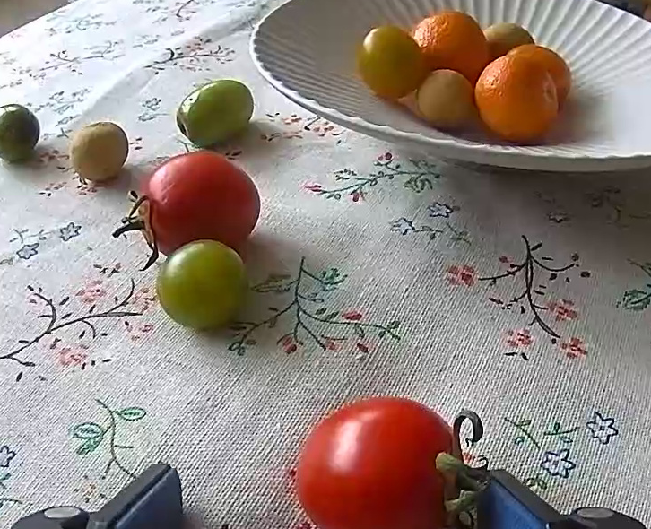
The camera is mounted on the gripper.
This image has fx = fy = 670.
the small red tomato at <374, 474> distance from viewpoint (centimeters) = 13.2
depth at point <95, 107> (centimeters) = 32.5
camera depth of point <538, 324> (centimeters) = 20.1
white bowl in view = Yes
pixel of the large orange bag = Not found
